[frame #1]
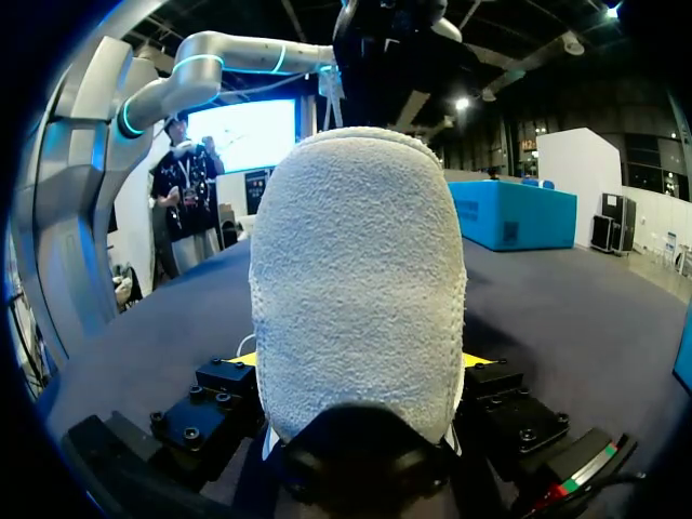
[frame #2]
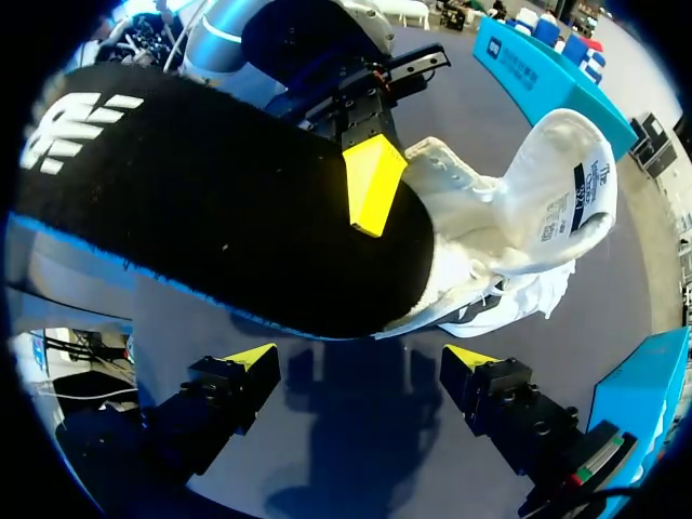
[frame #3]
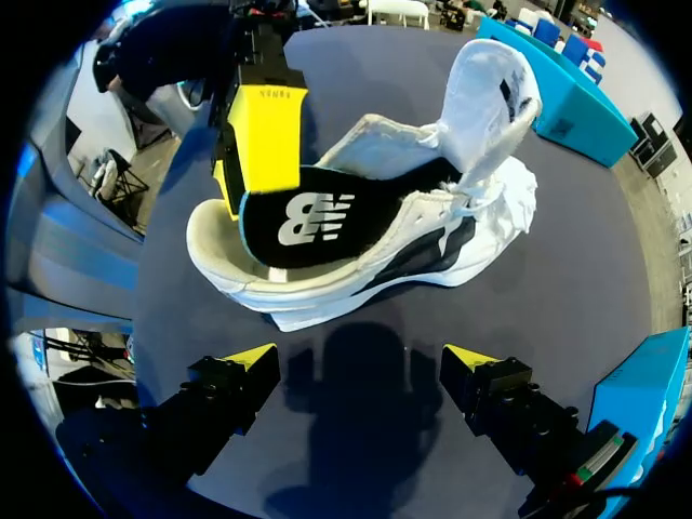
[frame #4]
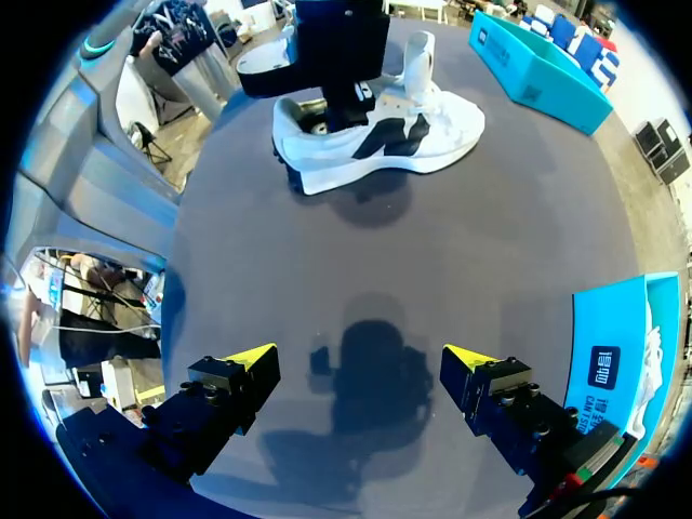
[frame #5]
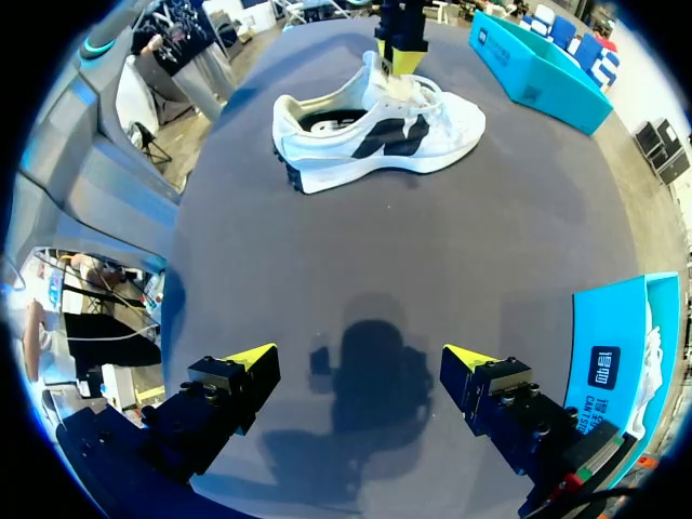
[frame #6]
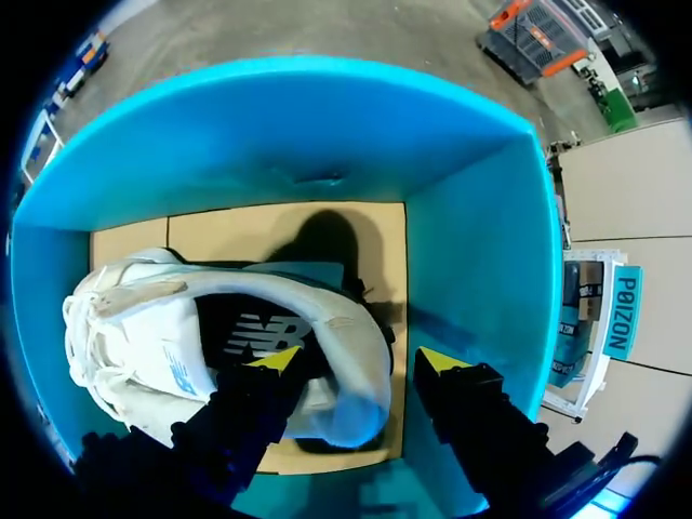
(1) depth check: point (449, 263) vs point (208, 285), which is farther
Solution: point (449, 263)
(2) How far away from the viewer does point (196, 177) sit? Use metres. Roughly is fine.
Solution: 0.09
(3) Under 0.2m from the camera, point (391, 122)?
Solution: yes
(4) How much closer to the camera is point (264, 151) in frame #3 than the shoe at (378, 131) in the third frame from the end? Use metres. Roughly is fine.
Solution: 0.14
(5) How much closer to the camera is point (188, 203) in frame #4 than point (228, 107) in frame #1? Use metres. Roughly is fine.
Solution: 1.08
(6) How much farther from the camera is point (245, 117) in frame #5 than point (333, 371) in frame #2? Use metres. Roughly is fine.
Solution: 0.16
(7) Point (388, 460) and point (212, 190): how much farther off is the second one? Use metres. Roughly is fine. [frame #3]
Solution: 0.08
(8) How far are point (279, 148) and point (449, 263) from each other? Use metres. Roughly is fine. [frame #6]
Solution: 0.11
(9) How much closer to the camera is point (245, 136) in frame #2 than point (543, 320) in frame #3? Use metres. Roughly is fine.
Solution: 0.13
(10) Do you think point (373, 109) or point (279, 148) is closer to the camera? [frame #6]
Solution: point (373, 109)
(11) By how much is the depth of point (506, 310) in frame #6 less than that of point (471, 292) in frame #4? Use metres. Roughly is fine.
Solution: 0.15
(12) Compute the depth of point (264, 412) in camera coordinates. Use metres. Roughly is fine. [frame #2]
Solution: 0.17
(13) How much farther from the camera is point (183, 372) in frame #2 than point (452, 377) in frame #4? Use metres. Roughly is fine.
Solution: 0.08
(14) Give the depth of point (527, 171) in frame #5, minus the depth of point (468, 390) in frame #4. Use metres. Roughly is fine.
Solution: 0.19
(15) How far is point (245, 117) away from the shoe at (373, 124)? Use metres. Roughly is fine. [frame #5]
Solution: 0.31
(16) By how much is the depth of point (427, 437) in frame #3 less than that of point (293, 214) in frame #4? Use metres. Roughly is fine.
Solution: 0.12
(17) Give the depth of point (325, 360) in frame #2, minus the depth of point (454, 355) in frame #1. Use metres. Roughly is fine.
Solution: 0.13
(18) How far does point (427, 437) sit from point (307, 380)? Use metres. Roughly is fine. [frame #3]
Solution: 0.12
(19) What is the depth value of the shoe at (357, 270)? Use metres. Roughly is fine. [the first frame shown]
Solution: 0.05
